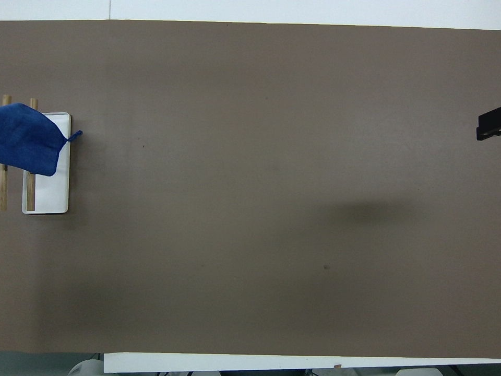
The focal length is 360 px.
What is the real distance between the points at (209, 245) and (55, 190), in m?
0.389
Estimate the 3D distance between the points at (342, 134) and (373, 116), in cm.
9.0
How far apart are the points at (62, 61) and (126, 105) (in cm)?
19.6
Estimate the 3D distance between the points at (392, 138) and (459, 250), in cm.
30.9
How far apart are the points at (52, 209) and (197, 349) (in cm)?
47.1
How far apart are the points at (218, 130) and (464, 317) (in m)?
0.729
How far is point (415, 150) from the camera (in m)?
0.858
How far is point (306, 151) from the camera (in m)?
0.859
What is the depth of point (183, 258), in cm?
83.8
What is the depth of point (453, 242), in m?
0.843
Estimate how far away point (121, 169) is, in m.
0.850
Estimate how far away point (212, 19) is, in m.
0.886
